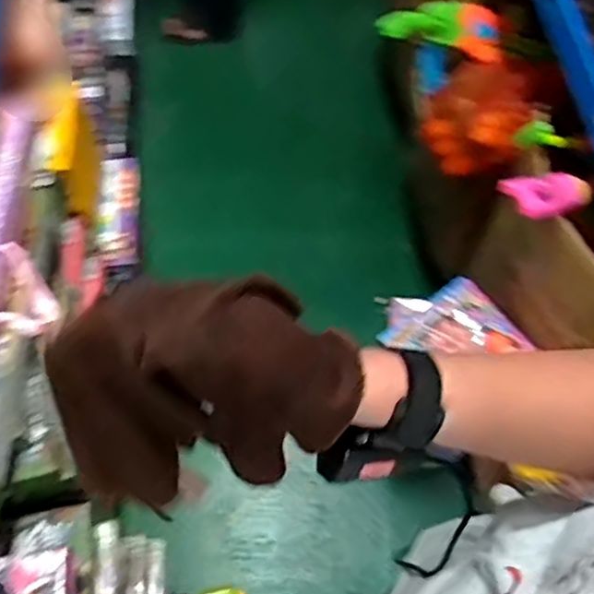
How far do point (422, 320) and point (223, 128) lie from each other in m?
0.80

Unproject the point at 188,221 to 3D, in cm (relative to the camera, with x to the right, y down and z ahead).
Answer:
(-30.9, -21.6, 195.5)

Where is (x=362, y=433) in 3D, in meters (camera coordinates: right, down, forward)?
(0.042, 0.086, 0.432)

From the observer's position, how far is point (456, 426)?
45.5 cm

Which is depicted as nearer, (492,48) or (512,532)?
(512,532)

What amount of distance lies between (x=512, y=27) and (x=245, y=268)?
0.97 meters

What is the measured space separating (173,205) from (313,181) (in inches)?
17.27

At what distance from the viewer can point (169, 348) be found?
34.4 cm

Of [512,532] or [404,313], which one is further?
[404,313]

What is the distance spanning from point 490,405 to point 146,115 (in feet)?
5.13

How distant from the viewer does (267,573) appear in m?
1.49

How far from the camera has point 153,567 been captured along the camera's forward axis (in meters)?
1.06

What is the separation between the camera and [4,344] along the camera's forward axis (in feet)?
2.95

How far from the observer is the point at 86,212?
1.29 meters

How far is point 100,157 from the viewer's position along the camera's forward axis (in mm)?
1506

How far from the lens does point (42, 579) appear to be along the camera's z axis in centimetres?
83.3

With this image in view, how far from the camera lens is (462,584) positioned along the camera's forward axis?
0.51m

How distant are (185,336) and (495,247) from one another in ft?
3.16

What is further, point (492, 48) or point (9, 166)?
point (492, 48)

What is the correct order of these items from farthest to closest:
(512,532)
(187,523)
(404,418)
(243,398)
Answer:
(187,523) → (512,532) → (404,418) → (243,398)

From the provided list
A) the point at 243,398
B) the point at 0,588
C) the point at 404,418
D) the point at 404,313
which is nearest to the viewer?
the point at 243,398

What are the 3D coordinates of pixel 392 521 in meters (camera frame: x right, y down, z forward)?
(0.213, 0.498, 1.525)

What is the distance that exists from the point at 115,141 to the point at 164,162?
32.0cm
